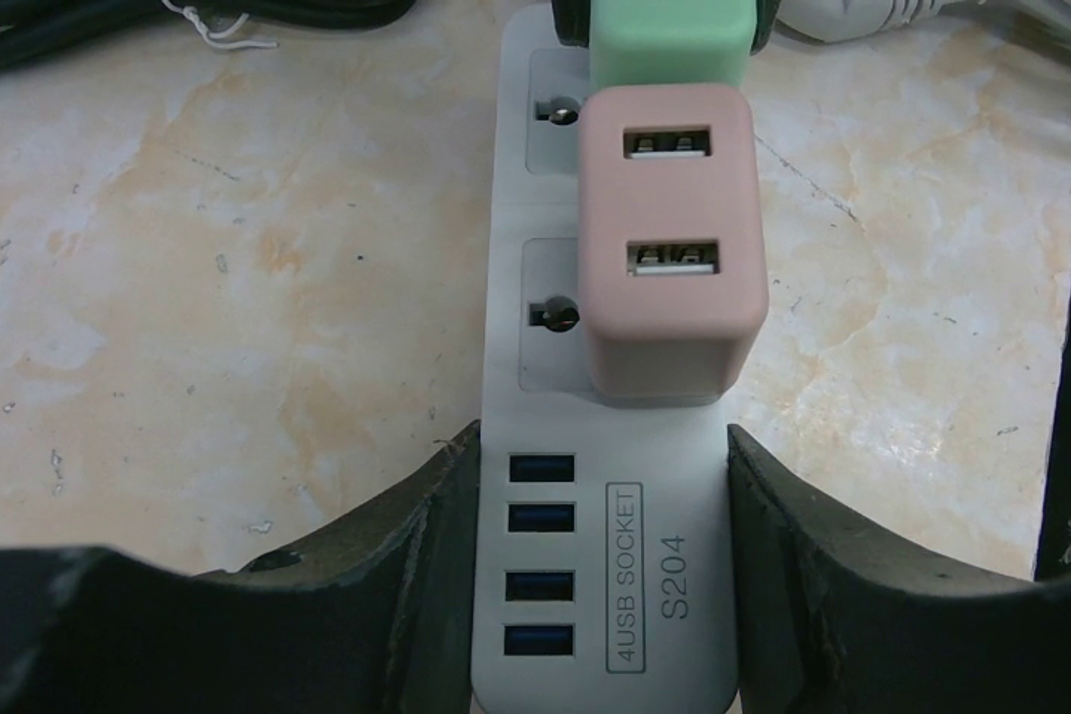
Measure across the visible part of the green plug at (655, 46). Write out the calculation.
Real span ≈ 2.5 cm
Endpoints: (588, 46), (751, 46)
Apparent span = 751 - 588 = 163 px
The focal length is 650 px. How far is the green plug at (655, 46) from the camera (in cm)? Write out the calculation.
Depth = focal length × real span / apparent span = 650 × 2.5 / 163 = 10.0 cm
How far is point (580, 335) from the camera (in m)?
0.132
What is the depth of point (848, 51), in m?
0.200
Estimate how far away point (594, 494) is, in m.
0.122
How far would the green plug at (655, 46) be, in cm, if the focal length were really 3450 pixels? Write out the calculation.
Depth = focal length × real span / apparent span = 3450 × 2.5 / 163 = 52.9 cm
